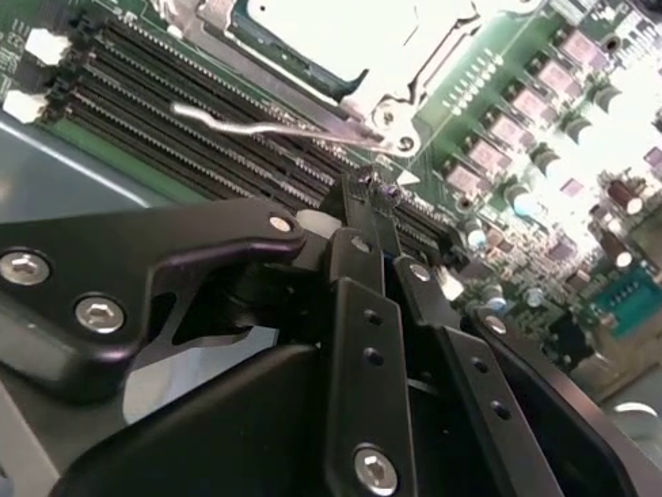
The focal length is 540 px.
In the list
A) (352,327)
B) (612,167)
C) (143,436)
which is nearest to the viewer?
(143,436)

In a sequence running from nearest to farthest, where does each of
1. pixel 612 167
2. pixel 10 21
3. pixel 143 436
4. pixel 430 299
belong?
pixel 143 436 < pixel 430 299 < pixel 10 21 < pixel 612 167

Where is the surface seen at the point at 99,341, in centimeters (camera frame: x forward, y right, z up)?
(6.8, -3.0, -1.2)

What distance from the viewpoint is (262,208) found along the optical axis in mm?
116

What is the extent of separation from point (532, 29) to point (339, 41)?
5.8 centimetres

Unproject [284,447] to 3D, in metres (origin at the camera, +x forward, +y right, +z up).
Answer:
(0.072, -0.006, -0.026)

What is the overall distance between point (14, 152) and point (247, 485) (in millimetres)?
152

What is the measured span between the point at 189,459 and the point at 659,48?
0.18m

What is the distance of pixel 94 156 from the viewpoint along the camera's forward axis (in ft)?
0.59

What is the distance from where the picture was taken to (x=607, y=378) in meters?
0.20

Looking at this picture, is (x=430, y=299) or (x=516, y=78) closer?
(x=430, y=299)

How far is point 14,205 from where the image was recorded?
0.593 ft

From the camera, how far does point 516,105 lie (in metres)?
0.17

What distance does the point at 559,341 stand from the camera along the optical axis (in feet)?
0.71

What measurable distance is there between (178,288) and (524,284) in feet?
0.51

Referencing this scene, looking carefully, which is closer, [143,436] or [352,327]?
[143,436]

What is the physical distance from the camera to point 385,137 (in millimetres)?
173

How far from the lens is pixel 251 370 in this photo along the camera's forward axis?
83 mm

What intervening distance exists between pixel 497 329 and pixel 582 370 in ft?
0.34

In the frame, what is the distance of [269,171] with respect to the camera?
18.1 centimetres

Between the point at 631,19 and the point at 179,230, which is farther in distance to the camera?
the point at 631,19

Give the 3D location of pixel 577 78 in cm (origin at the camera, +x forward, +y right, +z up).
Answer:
(16.7, 7.7, 5.3)

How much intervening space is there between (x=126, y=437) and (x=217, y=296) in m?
0.05
